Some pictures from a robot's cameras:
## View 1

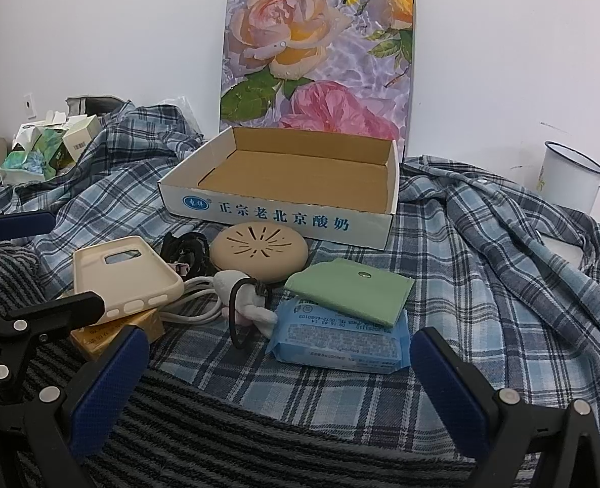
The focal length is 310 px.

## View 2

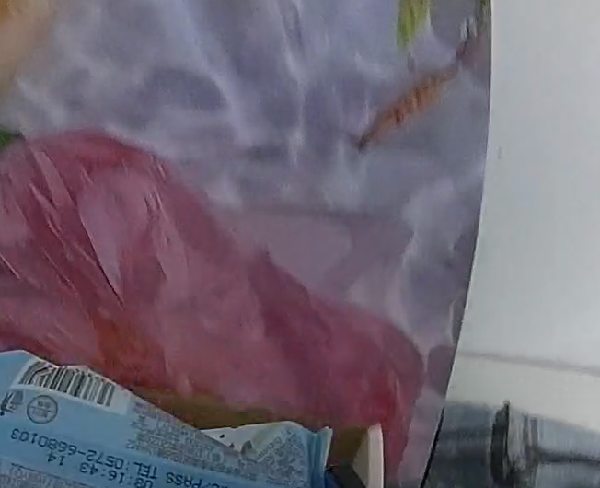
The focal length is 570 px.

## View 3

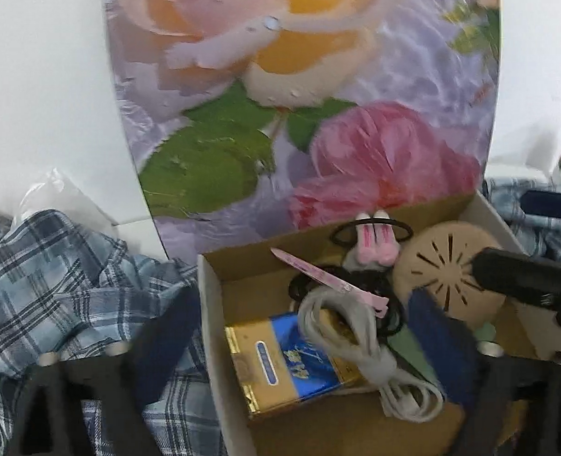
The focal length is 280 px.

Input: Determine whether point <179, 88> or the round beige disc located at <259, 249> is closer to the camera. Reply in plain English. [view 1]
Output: The round beige disc located at <259, 249> is closest.
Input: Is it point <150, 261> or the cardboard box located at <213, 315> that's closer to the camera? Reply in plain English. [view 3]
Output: The cardboard box located at <213, 315> is nearer the lens.
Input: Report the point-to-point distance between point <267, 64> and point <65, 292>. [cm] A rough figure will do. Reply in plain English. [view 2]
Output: About 10 cm.
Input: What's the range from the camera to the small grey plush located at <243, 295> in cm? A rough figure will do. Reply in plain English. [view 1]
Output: About 19 cm from the camera.
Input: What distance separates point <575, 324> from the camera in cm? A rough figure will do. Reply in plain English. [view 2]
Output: Somewhere near 24 cm.
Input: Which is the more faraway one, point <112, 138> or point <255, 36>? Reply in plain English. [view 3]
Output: Point <112, 138> is the more distant one.
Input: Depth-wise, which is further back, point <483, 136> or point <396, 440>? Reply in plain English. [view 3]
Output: My answer is point <483, 136>.
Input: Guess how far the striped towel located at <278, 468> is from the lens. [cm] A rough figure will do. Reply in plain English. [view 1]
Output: 12 cm or so.
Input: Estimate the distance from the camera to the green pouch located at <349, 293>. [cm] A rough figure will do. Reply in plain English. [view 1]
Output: Its depth is about 18 cm.
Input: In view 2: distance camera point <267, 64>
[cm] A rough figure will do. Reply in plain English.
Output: About 14 cm from the camera.
